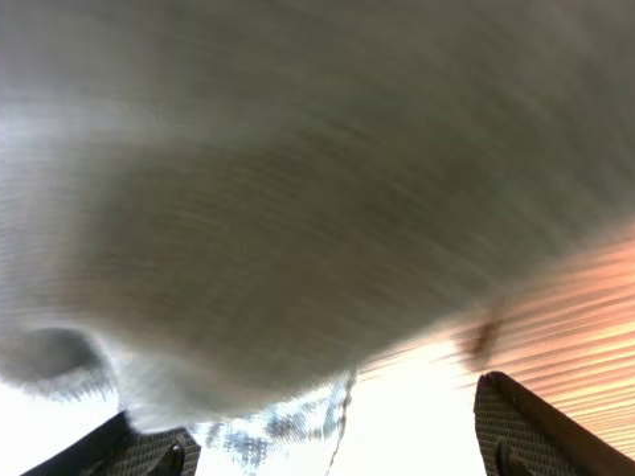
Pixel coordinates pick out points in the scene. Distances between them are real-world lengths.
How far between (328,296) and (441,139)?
3.6cm

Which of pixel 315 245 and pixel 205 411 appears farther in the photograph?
pixel 205 411

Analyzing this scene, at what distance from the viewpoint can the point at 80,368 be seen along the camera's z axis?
0.309 ft

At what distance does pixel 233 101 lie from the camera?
63 mm

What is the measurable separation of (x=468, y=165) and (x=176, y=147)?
0.05m

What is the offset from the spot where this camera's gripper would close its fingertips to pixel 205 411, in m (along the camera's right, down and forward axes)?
(-0.030, 0.005, 0.004)

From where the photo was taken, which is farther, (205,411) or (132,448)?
(205,411)

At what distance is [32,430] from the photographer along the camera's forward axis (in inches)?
4.36

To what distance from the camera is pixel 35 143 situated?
69 mm

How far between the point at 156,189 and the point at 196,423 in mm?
51

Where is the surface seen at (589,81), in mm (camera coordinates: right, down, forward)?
(40, -23, 61)

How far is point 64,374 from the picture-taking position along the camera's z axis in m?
0.10

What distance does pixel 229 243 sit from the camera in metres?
0.08

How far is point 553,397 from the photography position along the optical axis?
105 millimetres

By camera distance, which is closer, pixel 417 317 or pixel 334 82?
pixel 334 82

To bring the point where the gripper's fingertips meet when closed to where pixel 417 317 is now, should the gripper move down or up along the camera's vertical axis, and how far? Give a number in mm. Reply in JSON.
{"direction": "up", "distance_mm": 18}

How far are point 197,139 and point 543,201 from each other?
0.06m

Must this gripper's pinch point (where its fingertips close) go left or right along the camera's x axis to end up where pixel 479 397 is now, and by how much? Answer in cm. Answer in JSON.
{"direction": "right", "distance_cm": 3.1}

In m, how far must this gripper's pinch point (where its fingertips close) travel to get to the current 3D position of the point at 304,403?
0.01

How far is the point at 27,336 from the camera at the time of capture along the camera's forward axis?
90 millimetres

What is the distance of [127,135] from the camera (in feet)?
0.23

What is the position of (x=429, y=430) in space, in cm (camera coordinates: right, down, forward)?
(3.0, 5.1, 11.3)

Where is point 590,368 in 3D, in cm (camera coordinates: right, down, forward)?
(6.5, 3.1, 9.8)

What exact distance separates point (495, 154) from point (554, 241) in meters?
0.02

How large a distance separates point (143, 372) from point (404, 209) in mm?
64
